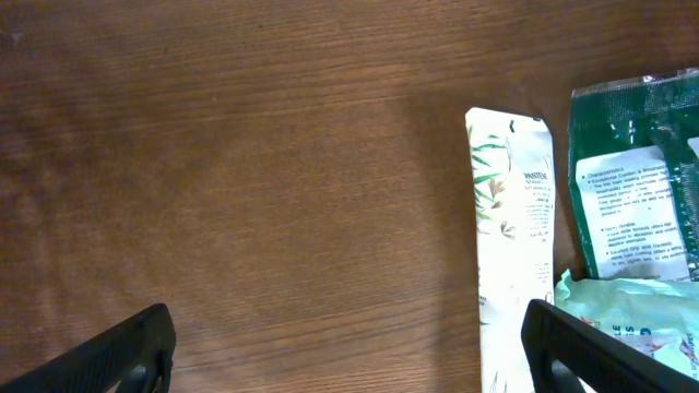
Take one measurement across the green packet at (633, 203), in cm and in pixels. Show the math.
Real span ≈ 12.7 cm
Edges: (633, 79), (633, 277)
Span in the image = 277 - 79 = 198 px
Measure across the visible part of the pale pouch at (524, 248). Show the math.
Real span ≈ 4.4 cm
Edges: (478, 251), (552, 247)
Span in the image = √((552 - 478)² + (251 - 247)²) = 74 px
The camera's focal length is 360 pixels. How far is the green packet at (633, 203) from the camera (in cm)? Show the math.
Depth = focal length · real span / span in the image = 360 · 12.7 / 198 = 23.1 cm
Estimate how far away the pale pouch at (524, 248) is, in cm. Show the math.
Depth = focal length · real span / span in the image = 360 · 4.4 / 74 = 21.4 cm
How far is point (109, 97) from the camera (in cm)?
24.5
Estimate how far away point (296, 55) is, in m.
0.243
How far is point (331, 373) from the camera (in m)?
0.233
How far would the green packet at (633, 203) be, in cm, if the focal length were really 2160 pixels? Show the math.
Depth = focal length · real span / span in the image = 2160 · 12.7 / 198 = 138.5 cm
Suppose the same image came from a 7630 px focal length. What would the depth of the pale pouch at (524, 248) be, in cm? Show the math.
Depth = focal length · real span / span in the image = 7630 · 4.4 / 74 = 453.7 cm
